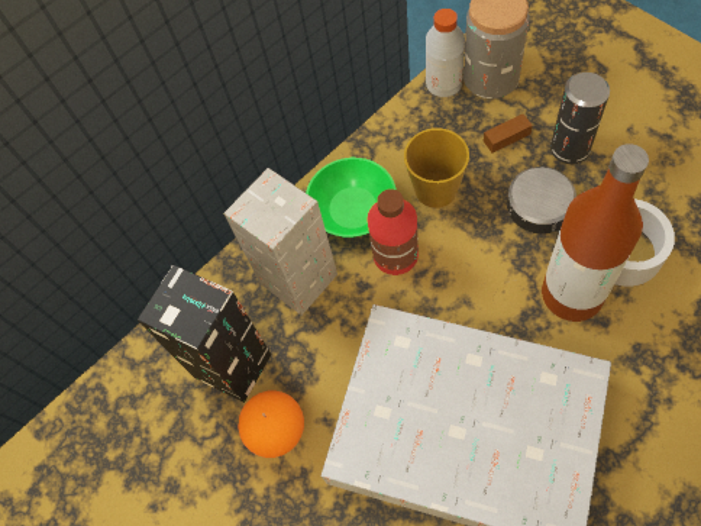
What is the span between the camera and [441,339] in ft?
2.773

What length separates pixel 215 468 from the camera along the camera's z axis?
2.831 feet

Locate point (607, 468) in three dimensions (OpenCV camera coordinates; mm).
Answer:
(284, 227, 819)

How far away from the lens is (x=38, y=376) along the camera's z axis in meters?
1.450

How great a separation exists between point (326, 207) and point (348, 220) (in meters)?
0.035

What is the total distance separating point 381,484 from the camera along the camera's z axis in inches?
30.89

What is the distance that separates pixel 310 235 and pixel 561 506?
0.384 meters

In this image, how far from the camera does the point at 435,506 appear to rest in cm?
77.0

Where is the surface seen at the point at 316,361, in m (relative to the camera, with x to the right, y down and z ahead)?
(-0.041, 0.120, 0.905)

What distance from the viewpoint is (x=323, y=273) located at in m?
0.910

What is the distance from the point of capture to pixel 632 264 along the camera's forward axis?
0.867 meters

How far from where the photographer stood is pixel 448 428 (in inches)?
31.59

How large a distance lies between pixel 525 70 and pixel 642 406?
0.500 m

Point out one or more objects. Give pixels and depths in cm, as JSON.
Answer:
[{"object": "can", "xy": [580, 118], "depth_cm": 89.1}, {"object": "bowl", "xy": [348, 194], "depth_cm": 99.7}, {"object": "bottle", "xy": [595, 239], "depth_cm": 71.9}]

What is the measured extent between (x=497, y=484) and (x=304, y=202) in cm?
35.6
